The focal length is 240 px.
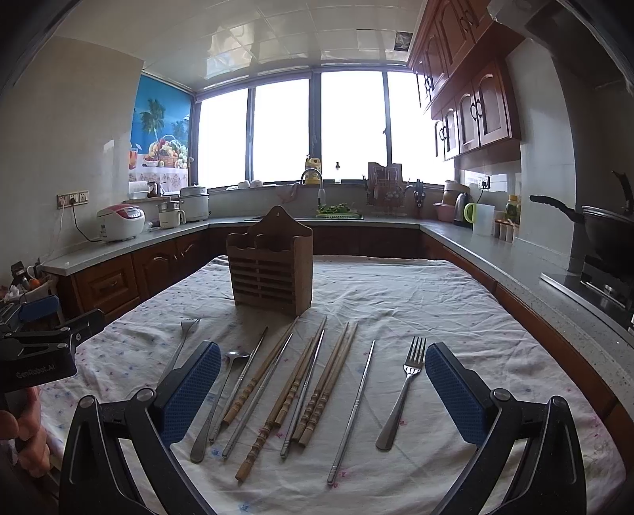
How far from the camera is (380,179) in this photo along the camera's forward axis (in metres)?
1.671

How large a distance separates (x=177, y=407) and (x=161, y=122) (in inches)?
100.06

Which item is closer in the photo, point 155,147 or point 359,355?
point 359,355

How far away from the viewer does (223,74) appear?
5.625 feet

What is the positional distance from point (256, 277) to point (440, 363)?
0.371 metres

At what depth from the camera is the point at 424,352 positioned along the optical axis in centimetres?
30.2

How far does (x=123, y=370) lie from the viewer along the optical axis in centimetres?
23.2

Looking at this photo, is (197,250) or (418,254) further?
(197,250)

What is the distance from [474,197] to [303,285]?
173.2 cm

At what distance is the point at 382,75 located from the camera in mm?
1692

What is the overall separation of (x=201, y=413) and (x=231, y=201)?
2.187 m

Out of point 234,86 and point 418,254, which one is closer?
point 418,254

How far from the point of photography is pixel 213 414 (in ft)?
0.660

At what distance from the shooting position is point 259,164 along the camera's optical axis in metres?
2.170

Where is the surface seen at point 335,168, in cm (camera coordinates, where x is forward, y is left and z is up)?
(203.4, -12.1, 91.7)

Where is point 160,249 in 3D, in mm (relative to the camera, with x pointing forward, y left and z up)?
(1147, 906, 123)

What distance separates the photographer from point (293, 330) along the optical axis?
1.221 feet

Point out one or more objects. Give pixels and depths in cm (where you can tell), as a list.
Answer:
- slatted wooden utensil holder (272, 269): 39.9 cm
- table (456, 301): 44.9 cm
- stove (602, 290)
- steel fork (180, 345): 31.1 cm
- spoon (222, 390): 23.7 cm
- sink (257, 218)
